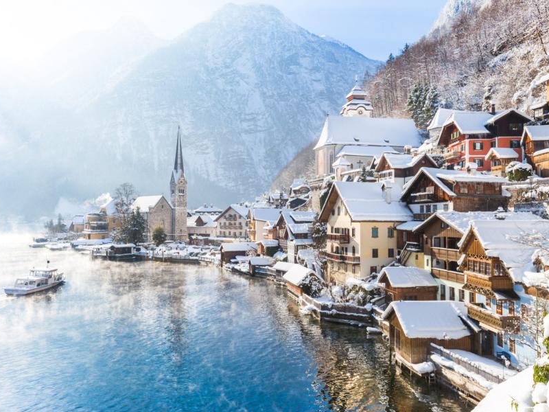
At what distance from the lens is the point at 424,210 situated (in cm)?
4069

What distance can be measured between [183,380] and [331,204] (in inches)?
1133

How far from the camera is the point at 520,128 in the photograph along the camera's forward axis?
48.5m

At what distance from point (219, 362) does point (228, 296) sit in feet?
72.5

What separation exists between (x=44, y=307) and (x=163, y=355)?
88.4ft

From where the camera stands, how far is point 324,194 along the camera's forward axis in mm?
64373

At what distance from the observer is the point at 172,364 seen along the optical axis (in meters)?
28.3

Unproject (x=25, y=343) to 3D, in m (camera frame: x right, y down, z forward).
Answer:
(-22.85, 12.64, 33.50)

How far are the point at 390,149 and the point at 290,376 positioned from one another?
64304mm

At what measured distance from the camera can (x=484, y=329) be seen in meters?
24.4

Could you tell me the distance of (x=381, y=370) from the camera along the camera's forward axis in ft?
84.1

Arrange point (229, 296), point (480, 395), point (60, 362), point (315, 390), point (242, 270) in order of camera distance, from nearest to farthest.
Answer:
point (480, 395), point (315, 390), point (60, 362), point (229, 296), point (242, 270)

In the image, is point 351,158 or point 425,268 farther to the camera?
point 351,158

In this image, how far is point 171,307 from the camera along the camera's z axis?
45.0 m

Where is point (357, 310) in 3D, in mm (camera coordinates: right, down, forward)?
(8033, 10127, 36379)

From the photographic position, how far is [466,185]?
35963 mm

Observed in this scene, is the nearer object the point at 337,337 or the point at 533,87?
the point at 337,337

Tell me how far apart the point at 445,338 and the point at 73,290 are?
174ft

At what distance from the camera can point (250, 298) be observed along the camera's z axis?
4902 cm

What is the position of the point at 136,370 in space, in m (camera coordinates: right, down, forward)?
(-10.34, 12.29, 27.49)

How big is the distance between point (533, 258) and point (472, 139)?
110 feet

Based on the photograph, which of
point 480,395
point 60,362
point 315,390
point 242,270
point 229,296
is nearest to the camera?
point 480,395
